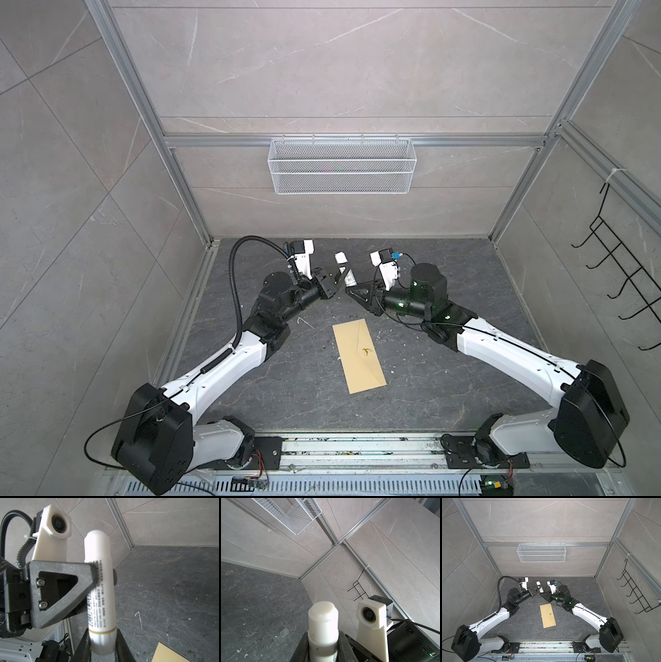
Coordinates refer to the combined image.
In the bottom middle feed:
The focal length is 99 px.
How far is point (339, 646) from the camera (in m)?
0.07
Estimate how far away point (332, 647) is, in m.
0.07
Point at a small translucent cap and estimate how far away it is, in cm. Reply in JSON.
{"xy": [284, 632], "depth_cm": 42.1}
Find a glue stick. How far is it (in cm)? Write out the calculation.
Pixel: (322, 621)
Edge pixels: (308, 638), (338, 638)
Size in pixels = 338 - 308 = 30 px
Physical size ≈ 2.2 cm
Depth = focal length · physical size / size in pixels = 99 · 2.2 / 30 = 7.3 cm
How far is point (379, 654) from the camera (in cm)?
14.0
